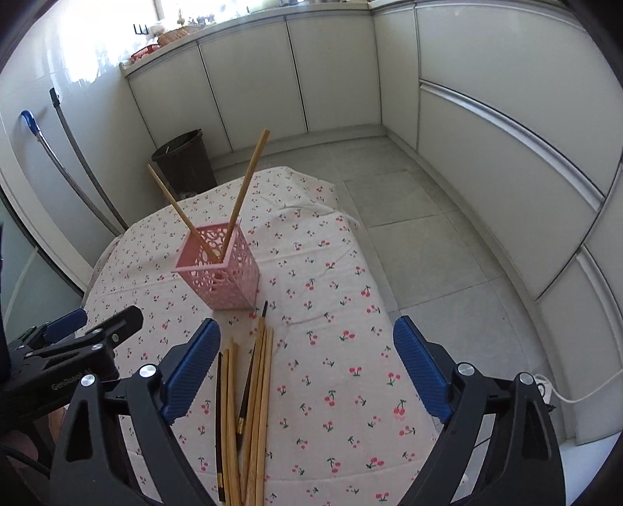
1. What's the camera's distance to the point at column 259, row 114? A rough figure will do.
Approximately 991 mm
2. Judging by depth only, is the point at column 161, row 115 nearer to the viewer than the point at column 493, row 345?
No
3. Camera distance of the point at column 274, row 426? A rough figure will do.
Approximately 210 mm
